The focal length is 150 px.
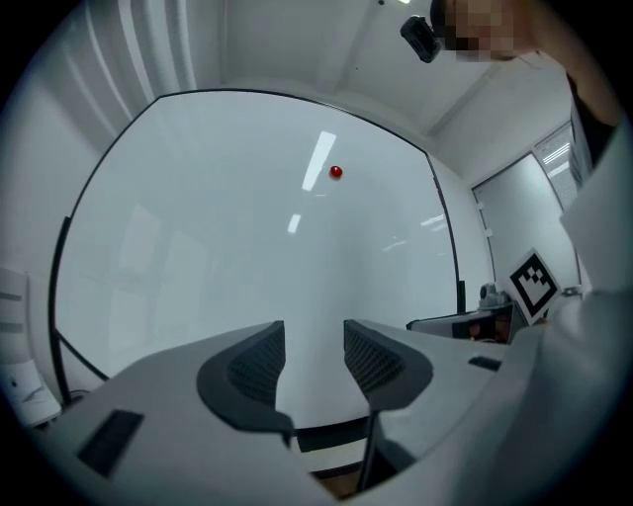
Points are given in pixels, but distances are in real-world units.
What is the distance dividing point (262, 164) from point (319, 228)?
188 millimetres

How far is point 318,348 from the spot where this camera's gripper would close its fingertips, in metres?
0.159

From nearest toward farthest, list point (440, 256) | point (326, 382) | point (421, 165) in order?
point (326, 382) < point (440, 256) < point (421, 165)

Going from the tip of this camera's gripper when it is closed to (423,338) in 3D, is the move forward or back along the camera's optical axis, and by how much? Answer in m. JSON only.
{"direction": "back", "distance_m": 0.058}

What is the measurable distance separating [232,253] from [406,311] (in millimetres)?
364

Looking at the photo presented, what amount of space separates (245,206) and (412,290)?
397mm

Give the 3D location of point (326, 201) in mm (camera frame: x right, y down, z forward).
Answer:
(23, -102, 300)

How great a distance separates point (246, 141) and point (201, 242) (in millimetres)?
258

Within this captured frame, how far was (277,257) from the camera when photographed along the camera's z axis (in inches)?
9.67

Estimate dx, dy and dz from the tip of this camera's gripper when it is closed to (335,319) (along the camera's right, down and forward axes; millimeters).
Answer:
(26, 67, 134)

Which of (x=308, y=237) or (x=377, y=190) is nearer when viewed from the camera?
(x=308, y=237)

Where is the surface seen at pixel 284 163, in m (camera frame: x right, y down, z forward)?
(-0.070, -0.192, 0.299)

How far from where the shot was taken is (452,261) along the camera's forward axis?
0.384 meters

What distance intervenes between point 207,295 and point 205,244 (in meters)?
0.083

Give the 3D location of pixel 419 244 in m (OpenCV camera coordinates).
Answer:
(0.274, -0.015, 0.349)

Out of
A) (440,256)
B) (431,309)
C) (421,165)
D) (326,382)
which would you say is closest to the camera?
(326,382)

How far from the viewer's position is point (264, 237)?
0.248 meters

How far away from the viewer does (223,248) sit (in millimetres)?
225

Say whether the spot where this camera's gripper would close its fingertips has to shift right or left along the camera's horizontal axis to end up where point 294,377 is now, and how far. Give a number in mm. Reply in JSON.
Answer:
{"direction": "left", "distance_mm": 43}

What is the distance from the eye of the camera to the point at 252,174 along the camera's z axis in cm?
27.3

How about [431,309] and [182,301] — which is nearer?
[182,301]

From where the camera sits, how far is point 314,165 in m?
0.318

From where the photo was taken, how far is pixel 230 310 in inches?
8.06

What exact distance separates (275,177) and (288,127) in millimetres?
189

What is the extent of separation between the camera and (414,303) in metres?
0.298

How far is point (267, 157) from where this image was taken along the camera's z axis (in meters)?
0.292

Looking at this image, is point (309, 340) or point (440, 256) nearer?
point (309, 340)
